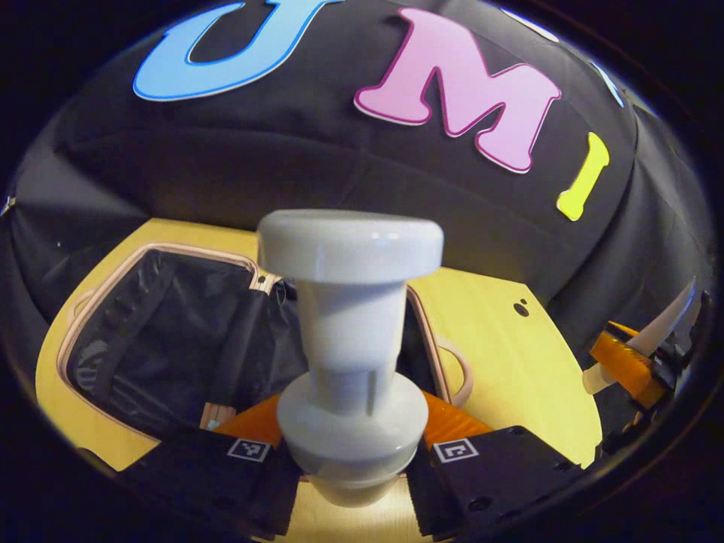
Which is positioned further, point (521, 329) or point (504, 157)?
point (521, 329)

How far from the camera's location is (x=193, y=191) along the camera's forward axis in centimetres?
34.5

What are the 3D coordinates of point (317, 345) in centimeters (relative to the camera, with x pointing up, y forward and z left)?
(-2.2, 5.9, 1.2)

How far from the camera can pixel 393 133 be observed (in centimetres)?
31.2

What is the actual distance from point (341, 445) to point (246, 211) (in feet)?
1.468

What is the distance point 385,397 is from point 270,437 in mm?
52

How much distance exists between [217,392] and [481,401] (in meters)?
0.381

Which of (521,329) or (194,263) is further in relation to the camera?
(521,329)

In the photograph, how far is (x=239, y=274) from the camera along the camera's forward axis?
1.087 ft

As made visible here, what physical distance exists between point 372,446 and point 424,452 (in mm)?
22

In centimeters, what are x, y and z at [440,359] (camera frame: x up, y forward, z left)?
(-12.3, 27.0, -9.8)

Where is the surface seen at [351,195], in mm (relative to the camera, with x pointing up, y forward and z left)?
(149, 398, 18)

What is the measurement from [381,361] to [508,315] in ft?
2.006

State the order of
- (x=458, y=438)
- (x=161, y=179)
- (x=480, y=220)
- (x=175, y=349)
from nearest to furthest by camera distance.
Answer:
1. (x=458, y=438)
2. (x=175, y=349)
3. (x=161, y=179)
4. (x=480, y=220)

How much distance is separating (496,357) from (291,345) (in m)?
0.391

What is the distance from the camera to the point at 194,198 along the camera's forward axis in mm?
359

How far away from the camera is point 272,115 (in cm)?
26.1

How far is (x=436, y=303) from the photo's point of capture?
49.4 cm

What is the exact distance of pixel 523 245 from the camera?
532 millimetres

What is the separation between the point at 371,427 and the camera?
0.065 meters

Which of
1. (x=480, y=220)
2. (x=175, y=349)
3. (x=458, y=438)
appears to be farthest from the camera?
(x=480, y=220)

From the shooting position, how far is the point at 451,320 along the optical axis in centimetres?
46.3

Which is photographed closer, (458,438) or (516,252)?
(458,438)
